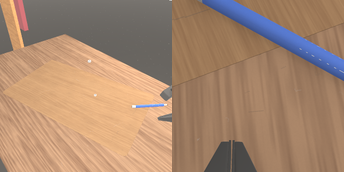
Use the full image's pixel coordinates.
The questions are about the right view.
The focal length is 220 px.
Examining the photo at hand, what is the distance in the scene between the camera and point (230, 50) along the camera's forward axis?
0.133 metres

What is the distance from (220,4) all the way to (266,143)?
3.34 inches

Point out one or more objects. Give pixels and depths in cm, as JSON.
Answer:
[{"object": "pen", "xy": [300, 47], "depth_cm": 12.8}]

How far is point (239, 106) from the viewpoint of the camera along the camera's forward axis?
0.410 ft

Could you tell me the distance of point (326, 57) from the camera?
0.127 m

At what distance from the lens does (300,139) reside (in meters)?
0.124

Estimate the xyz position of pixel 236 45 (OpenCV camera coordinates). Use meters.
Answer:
(-0.013, -0.025, 0.135)

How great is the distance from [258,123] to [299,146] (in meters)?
0.025

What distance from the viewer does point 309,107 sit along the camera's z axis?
5.08 inches

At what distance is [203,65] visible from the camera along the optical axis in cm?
12.9

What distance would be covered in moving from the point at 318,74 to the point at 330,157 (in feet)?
0.155

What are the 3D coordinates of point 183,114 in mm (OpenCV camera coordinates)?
(-41, 16, 120)

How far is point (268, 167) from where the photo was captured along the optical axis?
0.386 ft

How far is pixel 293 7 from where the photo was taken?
0.146 m
